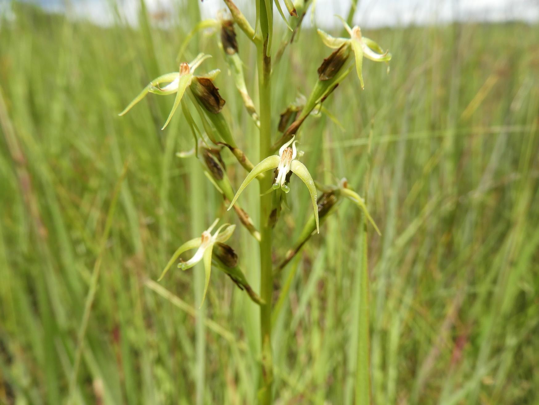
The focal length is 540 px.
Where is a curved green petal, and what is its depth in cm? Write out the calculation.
Location: (309, 184)
Endpoints: (297, 160), (320, 232)
Apparent span = sqrt((320 - 297)^2 + (232 - 160)^2) = 76 px
Actual span ≈ 1.6 cm
Distance from the camera = focal length * actual span / apparent span = 540 * 1.6 / 76 = 11.4 cm
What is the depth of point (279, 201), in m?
0.13
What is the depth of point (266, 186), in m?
0.14
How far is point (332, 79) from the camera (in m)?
0.14
